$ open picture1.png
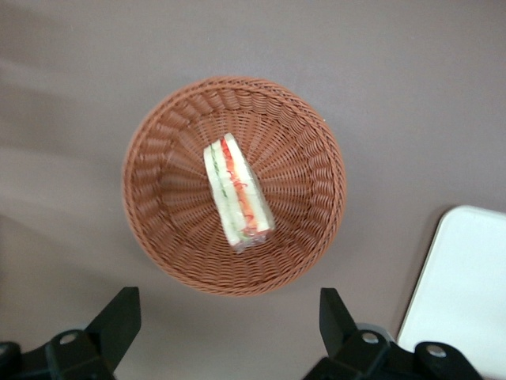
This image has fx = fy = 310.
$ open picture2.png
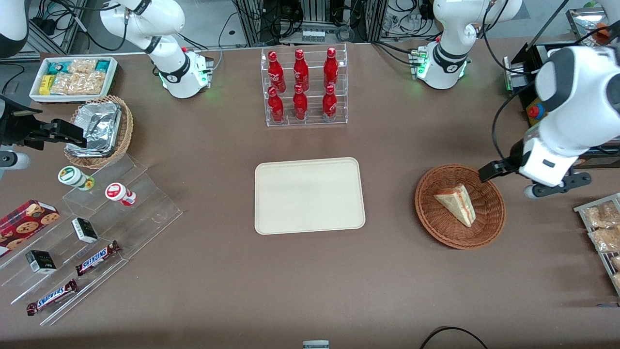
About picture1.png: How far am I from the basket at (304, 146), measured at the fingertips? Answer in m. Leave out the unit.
0.296
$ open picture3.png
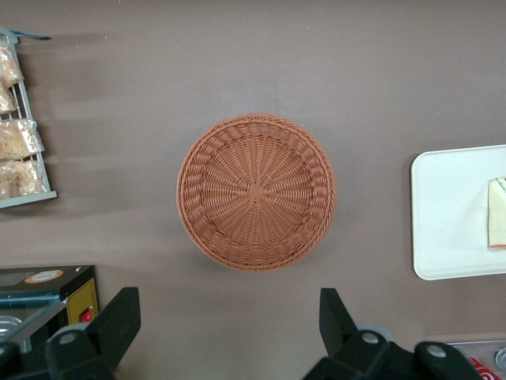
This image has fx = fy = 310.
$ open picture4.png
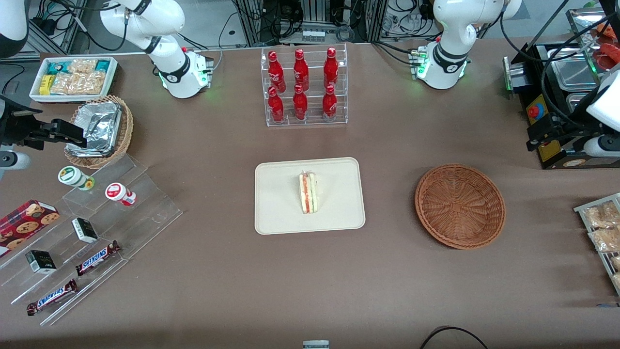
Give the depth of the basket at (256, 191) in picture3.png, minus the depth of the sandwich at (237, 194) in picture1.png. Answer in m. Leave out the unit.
0.246
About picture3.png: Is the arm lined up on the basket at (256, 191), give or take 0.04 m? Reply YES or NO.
YES
